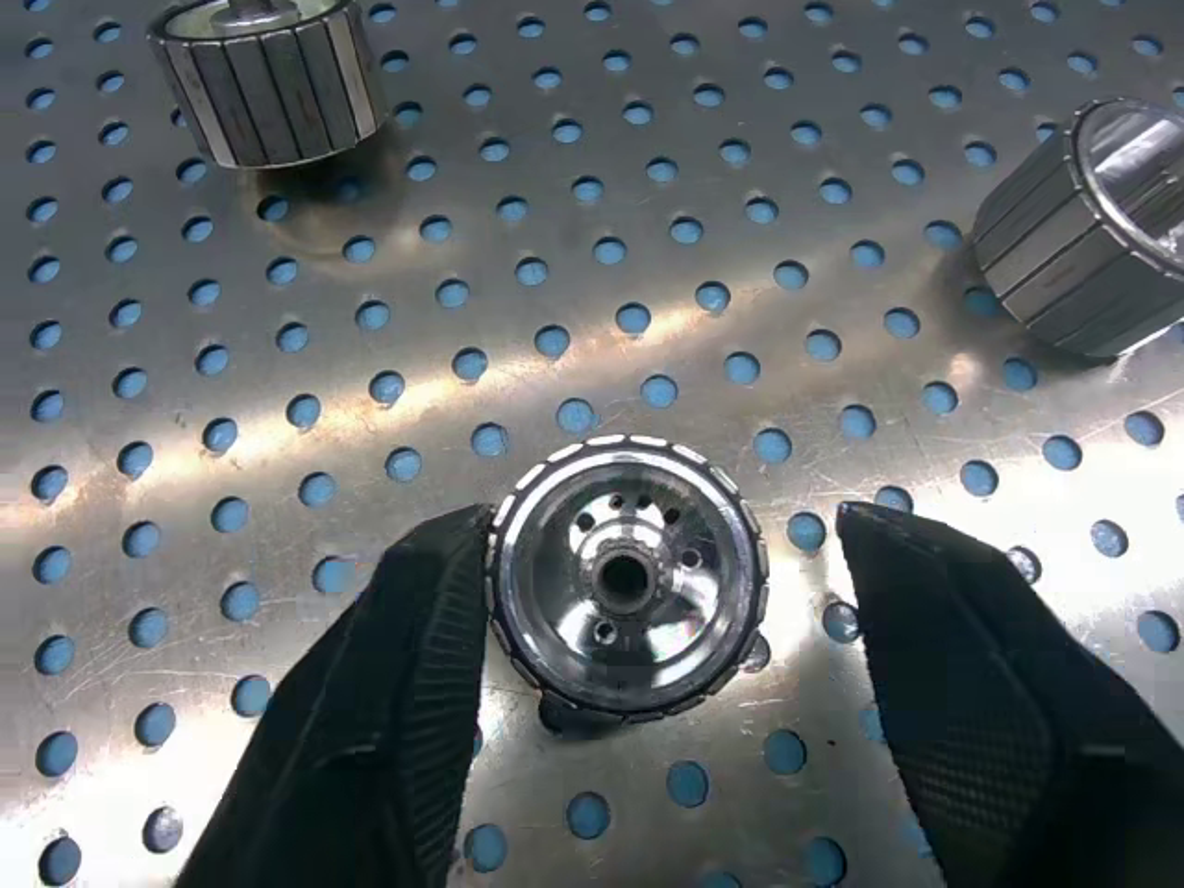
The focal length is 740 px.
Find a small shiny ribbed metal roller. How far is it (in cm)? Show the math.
Pixel: (272, 78)
Edges: (177, 103), (367, 47)
Size in the image = √((367 - 177)² + (103 - 47)²) = 198 px
Physical size ≈ 4.1 cm
Distance from the camera = focal length × physical size / size in the image = 740 × 4.1 / 198 = 15.3 cm
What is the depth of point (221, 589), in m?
0.126
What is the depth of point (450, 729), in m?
0.073
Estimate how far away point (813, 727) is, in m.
0.115
